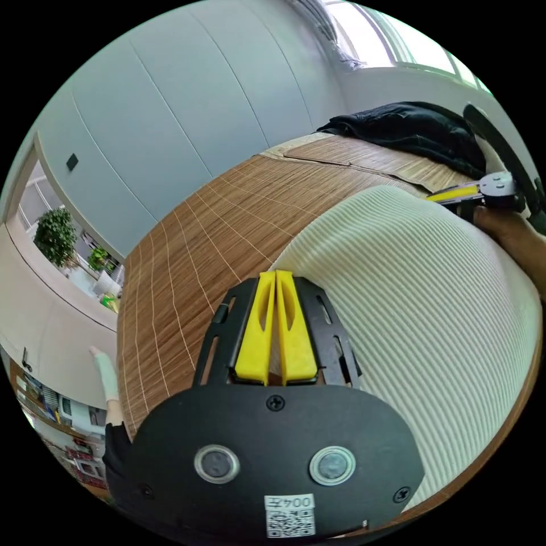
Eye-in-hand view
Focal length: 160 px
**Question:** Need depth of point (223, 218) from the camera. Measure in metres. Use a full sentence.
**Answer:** Point (223, 218) lies at roughly 0.572 m from the camera.

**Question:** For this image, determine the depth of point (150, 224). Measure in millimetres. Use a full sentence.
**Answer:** Measured from the camera, point (150, 224) is 1507 mm away.

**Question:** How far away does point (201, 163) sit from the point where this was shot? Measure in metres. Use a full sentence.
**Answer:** The distance between the lens and point (201, 163) is 1.448 m.

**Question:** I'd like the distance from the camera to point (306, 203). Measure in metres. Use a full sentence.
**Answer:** Looking through the camera, point (306, 203) is about 0.448 m away.

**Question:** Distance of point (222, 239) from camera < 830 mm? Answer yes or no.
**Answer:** yes

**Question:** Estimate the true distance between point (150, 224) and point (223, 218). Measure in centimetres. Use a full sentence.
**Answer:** The segment joining point (150, 224) and point (223, 218) has a length of 166.1 cm.

